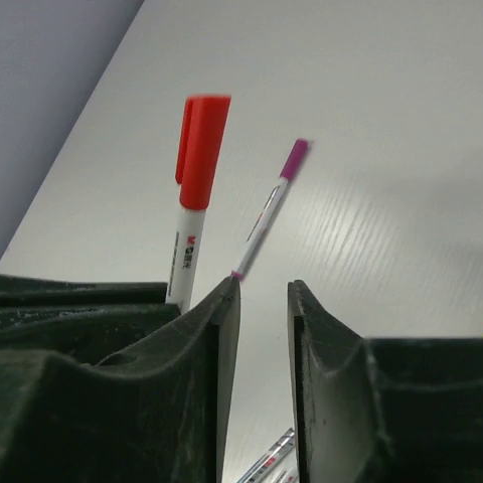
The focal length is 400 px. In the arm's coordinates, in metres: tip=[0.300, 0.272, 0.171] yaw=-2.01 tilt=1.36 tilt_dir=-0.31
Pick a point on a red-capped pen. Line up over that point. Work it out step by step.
Red-capped pen: pixel (191, 222)
Spot straight below the gripper: (392, 348)
Offset right in the picture ~ -0.018 m
Offset up in the picture ~ 0.019 m
Picture right, in the arm's axes = (cos(yaw), sin(yaw)) = (cos(-2.01), sin(-2.01)) = (-0.425, -0.905)
Picture up, in the arm's axes = (-sin(yaw), cos(yaw)) = (0.905, -0.425)
Move = offset right * picture right + offset up * picture up = -0.018 * (-0.425, -0.905) + 0.019 * (0.905, -0.425) = (0.025, 0.008) m
New position = tip + move = (0.300, 0.272) + (0.025, 0.008) = (0.325, 0.280) m
Length of the move = sqrt(0.025**2 + 0.008**2) = 0.026 m
Lined up before moving (within 0.02 m)? 0.026 >= 0.02, so no
